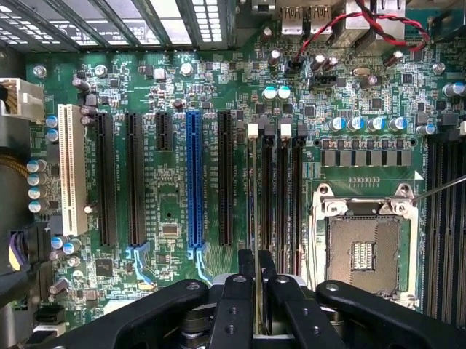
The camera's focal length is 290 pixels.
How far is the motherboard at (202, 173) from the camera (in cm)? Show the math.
Physical span ≈ 27.2 cm
Opposite edges: (30, 182), (428, 162)
Span in the image = √((428 - 30)² + (182 - 162)²) = 399 px
Depth = focal length × physical span / span in the image = 290 × 27.2 / 399 = 19.8 cm
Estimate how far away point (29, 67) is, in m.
0.19
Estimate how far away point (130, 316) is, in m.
0.08
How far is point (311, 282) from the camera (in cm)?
20.1
